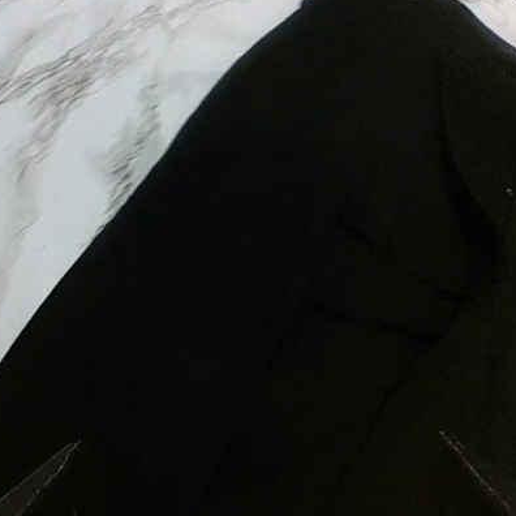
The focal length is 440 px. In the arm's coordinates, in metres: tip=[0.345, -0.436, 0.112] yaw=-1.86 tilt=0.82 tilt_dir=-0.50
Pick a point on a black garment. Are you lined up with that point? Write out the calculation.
Black garment: pixel (348, 272)
Where the gripper would land if lowered straight down: (219, 441)
Gap right in the picture: about 0.065 m
Gap up in the picture: about 0.081 m
Picture right, in the arm's axes = (cos(yaw), sin(yaw)) = (cos(-1.86), sin(-1.86)) = (-0.285, -0.958)
Picture up, in the arm's axes = (-sin(yaw), cos(yaw)) = (0.958, -0.285)
Move = gap right * picture right + gap up * picture up = 0.065 * (-0.285, -0.958) + 0.081 * (0.958, -0.285) = (0.059, -0.085) m
New position = tip + move = (0.345, -0.436) + (0.059, -0.085) = (0.404, -0.521) m
Distance to move = sqrt(0.059^2 + (-0.085)^2) = 0.103 m
Lined up (within 0.02 m)? 0.103 >= 0.02, so no
